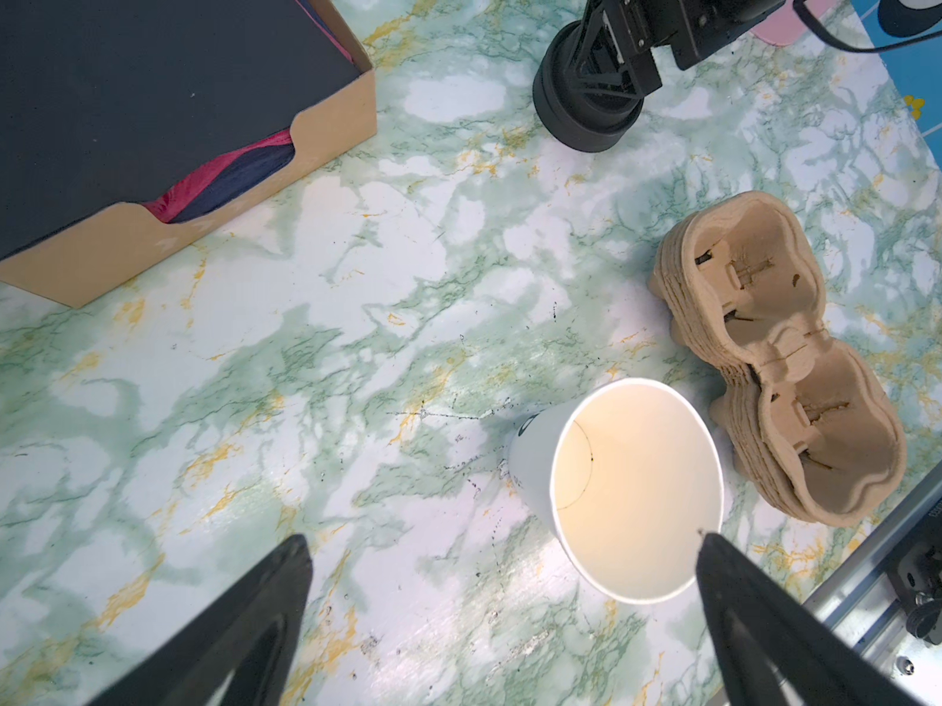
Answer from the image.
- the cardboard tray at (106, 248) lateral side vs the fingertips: left
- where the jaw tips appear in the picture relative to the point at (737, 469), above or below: below
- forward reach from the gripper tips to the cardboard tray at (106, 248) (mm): 136
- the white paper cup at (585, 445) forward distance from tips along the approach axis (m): 0.160
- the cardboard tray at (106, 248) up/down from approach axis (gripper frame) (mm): up 32
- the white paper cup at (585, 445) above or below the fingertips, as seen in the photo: above
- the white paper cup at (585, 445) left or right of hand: right
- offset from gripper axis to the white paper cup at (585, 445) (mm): right 65, down 111
